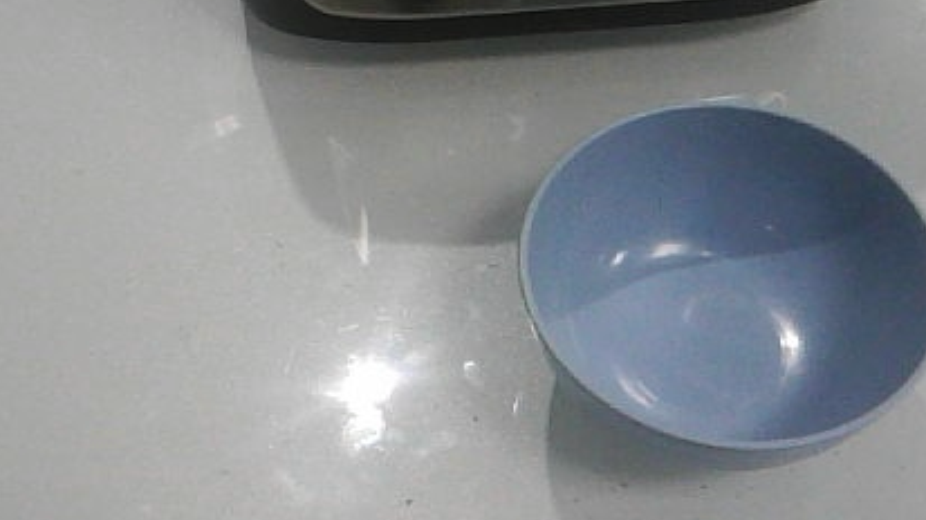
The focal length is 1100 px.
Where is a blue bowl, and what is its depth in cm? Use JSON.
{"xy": [732, 276], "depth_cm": 40.5}
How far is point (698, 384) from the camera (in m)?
0.384
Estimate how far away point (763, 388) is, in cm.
38.3
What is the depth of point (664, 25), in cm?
47.1
